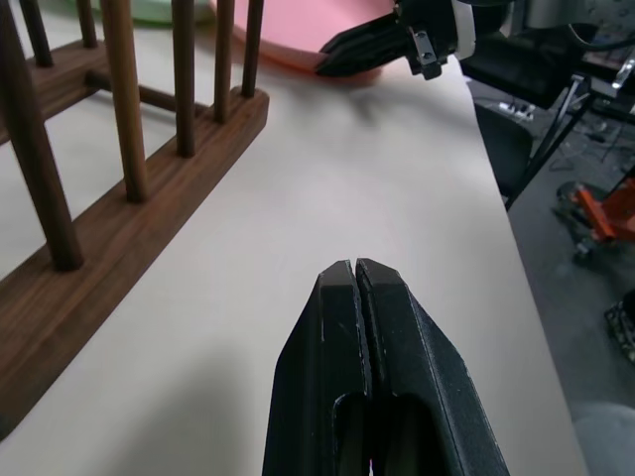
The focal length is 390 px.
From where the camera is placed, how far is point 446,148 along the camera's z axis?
0.285 meters

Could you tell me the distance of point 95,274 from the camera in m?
0.119

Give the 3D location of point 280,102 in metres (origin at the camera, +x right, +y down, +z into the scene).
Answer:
(-0.025, -0.096, 0.274)

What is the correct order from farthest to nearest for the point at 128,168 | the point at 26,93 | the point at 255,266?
the point at 255,266 → the point at 128,168 → the point at 26,93

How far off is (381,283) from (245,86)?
0.600 ft

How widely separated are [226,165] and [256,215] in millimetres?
33

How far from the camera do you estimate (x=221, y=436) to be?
10.9 centimetres

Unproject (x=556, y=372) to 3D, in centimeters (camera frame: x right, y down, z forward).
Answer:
(9.9, 5.4, 15.9)

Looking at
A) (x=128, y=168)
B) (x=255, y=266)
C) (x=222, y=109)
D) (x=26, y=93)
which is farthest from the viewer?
(x=222, y=109)

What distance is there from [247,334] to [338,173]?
0.122 metres

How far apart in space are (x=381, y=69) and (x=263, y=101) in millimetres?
187

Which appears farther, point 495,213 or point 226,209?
point 495,213

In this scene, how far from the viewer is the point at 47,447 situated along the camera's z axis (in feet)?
0.326

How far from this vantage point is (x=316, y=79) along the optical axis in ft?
1.039

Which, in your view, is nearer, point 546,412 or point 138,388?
point 138,388

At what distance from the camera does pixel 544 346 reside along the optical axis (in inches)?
6.60

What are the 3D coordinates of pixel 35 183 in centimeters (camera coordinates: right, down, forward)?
(-6.8, -1.4, 9.5)

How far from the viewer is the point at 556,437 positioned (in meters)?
0.136

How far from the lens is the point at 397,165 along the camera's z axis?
251 millimetres

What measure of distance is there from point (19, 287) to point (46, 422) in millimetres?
38

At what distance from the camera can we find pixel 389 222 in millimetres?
204

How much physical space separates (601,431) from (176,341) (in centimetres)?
30.2
